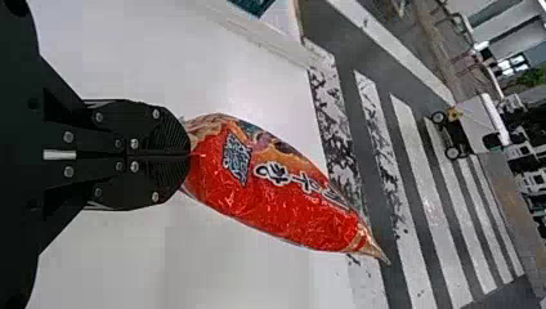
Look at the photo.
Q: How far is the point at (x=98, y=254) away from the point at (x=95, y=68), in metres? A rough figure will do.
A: They're about 0.21m apart.
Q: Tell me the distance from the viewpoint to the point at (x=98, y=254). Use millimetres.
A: 266mm, roughly.
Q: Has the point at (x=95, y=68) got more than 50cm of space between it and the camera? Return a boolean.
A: False
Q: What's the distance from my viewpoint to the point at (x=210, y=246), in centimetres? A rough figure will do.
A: About 34cm from the camera.
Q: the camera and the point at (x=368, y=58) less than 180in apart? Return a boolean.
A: True
